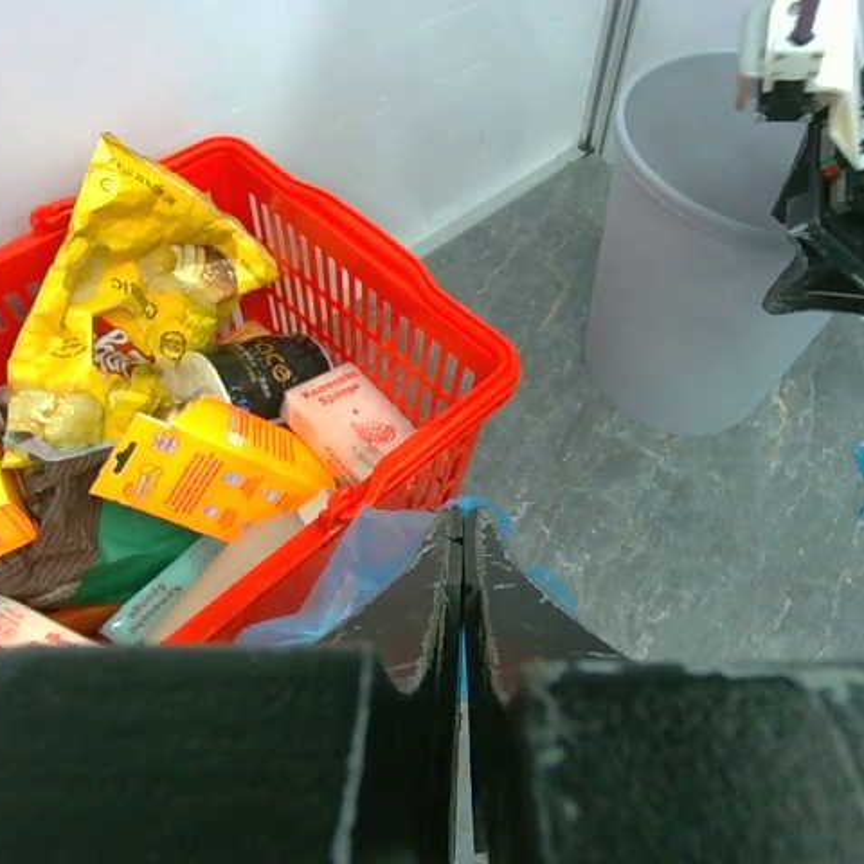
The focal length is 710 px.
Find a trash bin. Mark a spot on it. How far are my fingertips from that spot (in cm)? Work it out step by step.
Where the fingertips would meet: pixel (463, 527), depth ≈ 14.9 cm
Trash bin: pixel (679, 306), depth ≈ 55.4 cm
Forward = object depth - fingertip depth = 55.4 - 14.9 = 40.5 cm
Right of the fingertips ≈ 16.4 cm
Down from the fingertips ≈ -12.0 cm
Straight-line distance = sqrt(forward^2 + right^2 + down^2) = sqrt(40.5^2 + 16.4^2 + (-12.0)^2) = 45.3 cm
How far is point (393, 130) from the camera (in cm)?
70.3
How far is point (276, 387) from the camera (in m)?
0.559
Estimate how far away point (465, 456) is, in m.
0.503
